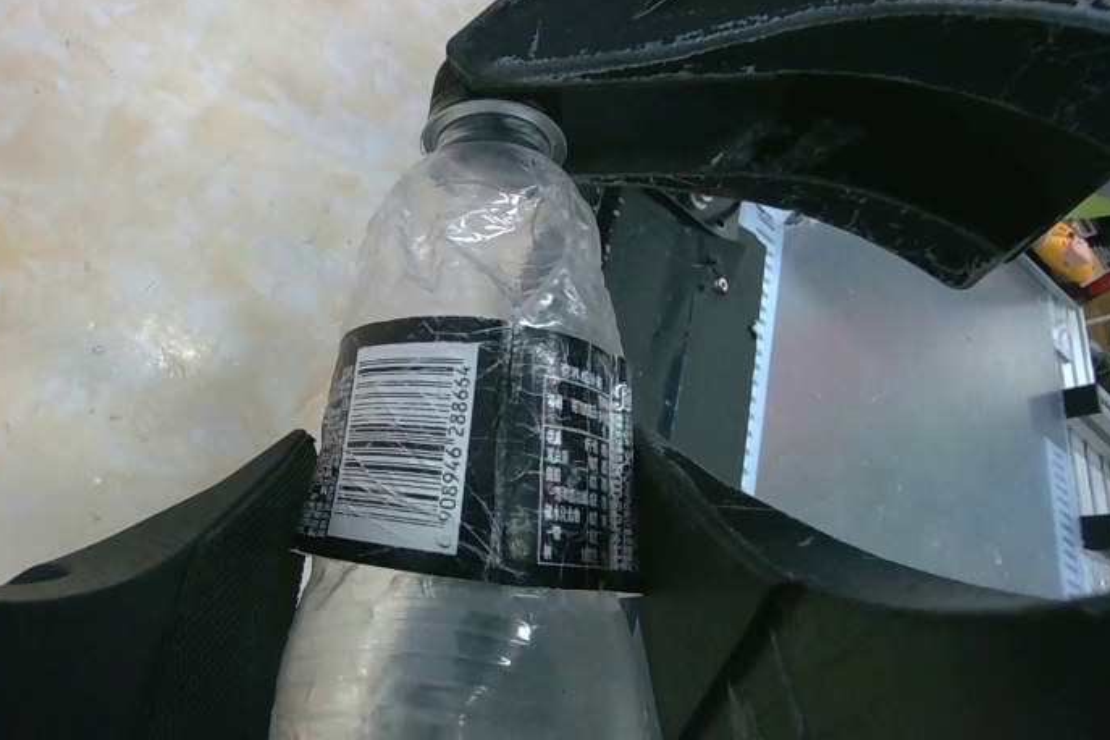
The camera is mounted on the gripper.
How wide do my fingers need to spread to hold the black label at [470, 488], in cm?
5.3 cm
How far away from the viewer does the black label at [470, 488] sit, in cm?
10.4 cm
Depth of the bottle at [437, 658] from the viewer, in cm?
9.9 cm
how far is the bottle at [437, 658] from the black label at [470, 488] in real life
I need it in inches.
1.0 in
